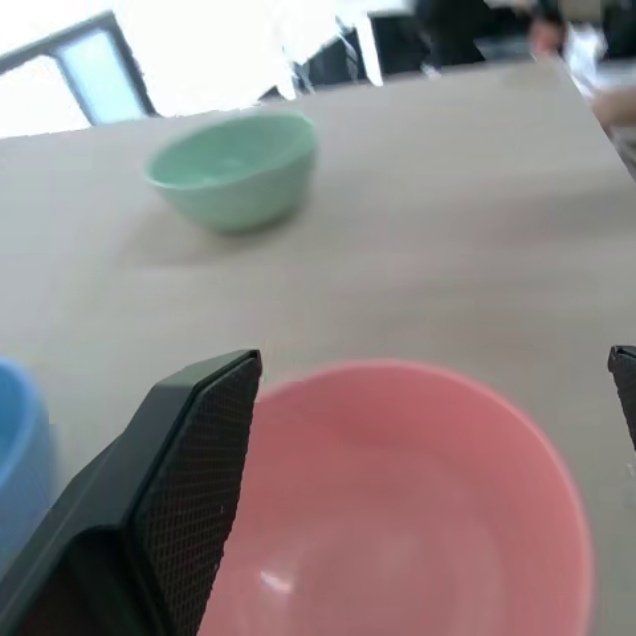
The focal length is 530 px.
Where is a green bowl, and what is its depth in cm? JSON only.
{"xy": [231, 164], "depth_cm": 45.8}
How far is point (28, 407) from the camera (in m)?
0.222
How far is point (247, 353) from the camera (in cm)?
9.8
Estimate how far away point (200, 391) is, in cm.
7.6
